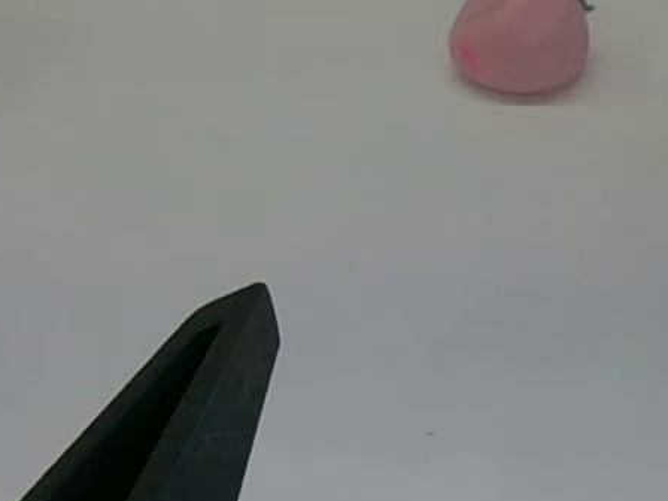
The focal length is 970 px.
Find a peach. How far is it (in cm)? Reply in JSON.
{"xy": [518, 24], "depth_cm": 39.6}
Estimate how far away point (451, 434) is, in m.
0.293
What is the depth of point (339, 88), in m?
0.411
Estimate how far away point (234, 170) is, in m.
0.373
